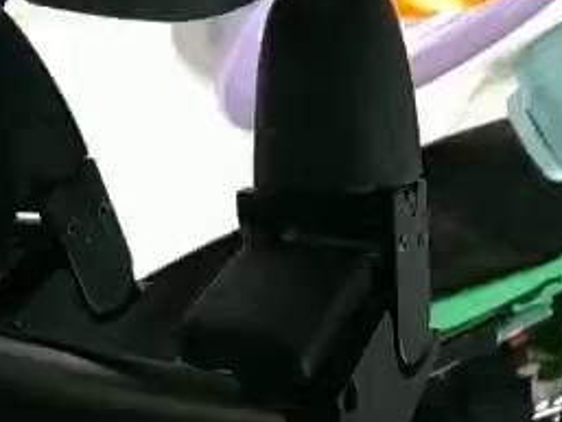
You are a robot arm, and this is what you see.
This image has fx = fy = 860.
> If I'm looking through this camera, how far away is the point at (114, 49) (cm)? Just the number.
31.3
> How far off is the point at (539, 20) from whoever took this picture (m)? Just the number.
0.518
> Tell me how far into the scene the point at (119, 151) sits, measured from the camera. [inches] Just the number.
15.7
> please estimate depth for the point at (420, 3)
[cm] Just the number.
31.8
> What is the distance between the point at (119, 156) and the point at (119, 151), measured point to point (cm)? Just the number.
0.6
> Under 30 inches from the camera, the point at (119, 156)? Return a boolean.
true
